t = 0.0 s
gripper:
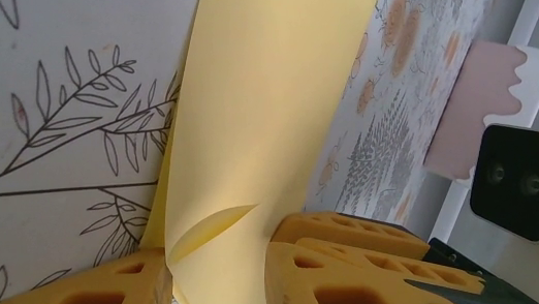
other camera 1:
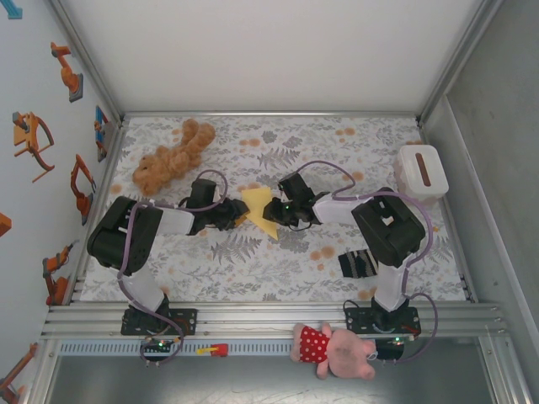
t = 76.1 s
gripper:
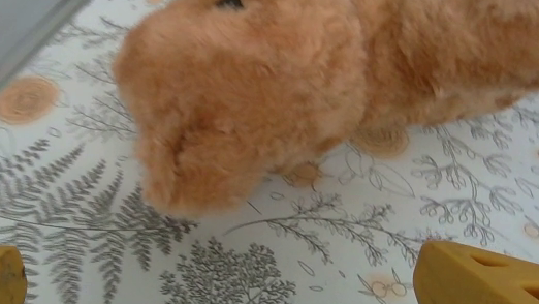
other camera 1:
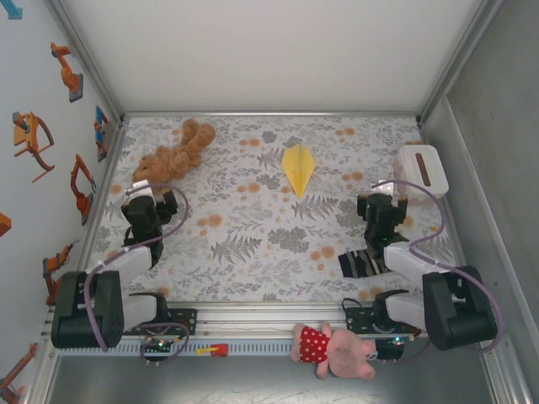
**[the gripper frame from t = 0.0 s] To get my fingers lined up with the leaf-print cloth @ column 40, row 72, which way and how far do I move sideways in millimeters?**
The side-to-side move that centers the gripper on the leaf-print cloth @ column 40, row 72 is 26 millimetres left.

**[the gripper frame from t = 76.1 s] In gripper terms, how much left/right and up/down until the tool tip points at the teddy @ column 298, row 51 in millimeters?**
For the TCP to aim directly at the teddy @ column 298, row 51, the required in-plane correction is 32 millimetres right and 24 millimetres up.

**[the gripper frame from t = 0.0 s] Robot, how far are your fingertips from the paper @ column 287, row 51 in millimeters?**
The straight-line distance between the gripper tips and the paper @ column 287, row 51 is 61 millimetres.

